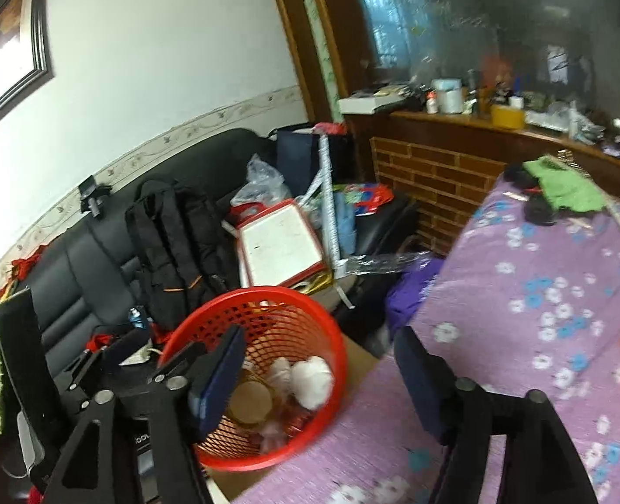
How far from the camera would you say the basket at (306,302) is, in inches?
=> The camera is 10.9 in from the basket at (306,302).
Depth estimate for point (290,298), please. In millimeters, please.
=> Maybe 289 mm.
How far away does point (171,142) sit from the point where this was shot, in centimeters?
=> Close to 105.2 cm.
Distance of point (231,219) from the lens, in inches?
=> It's about 37.4 in away.
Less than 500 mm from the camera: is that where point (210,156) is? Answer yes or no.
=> No.
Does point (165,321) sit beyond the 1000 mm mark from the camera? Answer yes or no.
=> No.
